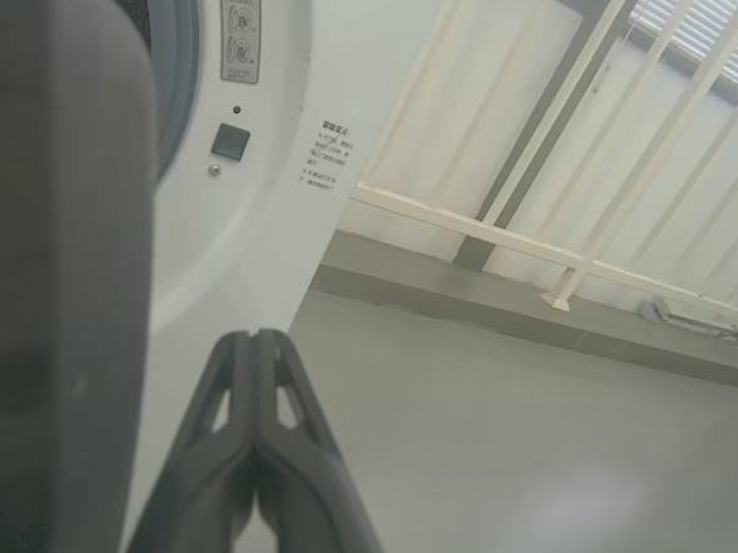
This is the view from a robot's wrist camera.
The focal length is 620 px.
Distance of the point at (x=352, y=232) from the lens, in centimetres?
175.5 centimetres.
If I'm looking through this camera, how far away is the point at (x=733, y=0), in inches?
67.9 inches.
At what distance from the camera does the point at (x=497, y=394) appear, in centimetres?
141.7 centimetres.
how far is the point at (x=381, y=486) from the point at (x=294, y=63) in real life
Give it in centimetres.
71.0 centimetres.
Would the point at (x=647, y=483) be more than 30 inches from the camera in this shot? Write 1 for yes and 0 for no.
1
